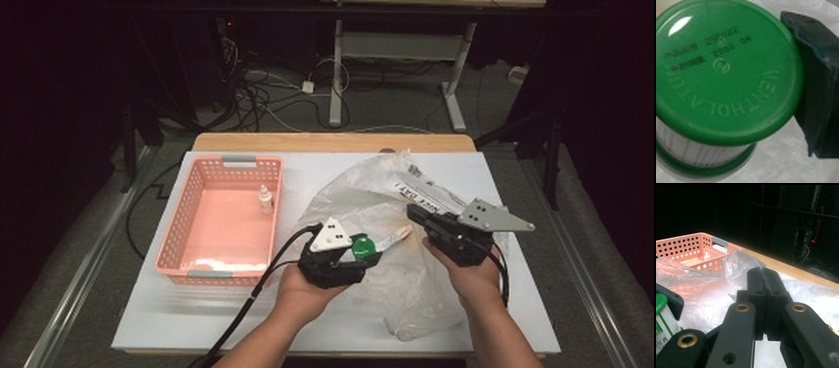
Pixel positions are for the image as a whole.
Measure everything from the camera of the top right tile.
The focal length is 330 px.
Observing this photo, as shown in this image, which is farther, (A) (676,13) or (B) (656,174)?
(B) (656,174)

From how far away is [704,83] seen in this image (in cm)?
7.0

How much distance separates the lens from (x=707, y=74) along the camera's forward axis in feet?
0.231

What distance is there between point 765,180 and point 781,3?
182 millimetres

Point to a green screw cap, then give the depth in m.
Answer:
(721,68), 0.072 m

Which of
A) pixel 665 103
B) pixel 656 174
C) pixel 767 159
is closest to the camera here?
pixel 665 103

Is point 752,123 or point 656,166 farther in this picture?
point 656,166

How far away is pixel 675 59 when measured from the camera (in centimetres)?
7.0

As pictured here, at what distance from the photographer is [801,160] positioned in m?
0.236

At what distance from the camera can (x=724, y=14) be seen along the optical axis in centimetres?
7.7

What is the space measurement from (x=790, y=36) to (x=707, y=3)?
21 mm

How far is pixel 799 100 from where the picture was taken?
76 mm

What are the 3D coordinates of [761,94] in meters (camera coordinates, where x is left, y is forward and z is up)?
(-0.003, 0.071, -0.001)

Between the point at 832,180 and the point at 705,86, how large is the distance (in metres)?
0.185

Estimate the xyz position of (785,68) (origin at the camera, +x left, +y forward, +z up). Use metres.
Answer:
(-0.008, 0.075, 0.005)

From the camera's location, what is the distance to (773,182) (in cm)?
22.2

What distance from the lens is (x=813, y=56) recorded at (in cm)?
7.3

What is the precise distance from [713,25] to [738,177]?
0.159 meters
